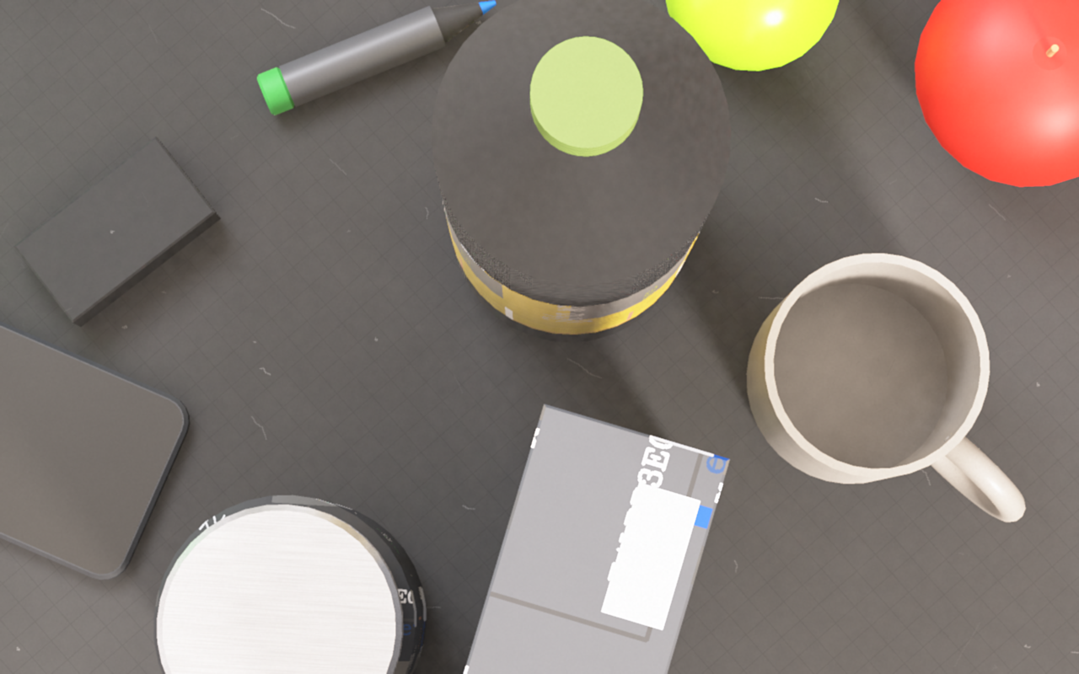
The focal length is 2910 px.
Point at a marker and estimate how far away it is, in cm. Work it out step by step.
Pixel: (366, 55)
Edges: (371, 29), (387, 69)
Apparent size = √((387 - 371)² + (69 - 29)²) = 43 px
Real size ≈ 1.6 cm
Depth = focal length × real size / apparent size = 2910 × 1.6 / 43 = 108.3 cm
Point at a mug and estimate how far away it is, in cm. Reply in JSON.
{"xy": [877, 379], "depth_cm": 107.7}
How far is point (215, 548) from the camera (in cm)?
93.8
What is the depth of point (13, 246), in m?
1.08
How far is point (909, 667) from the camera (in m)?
1.07
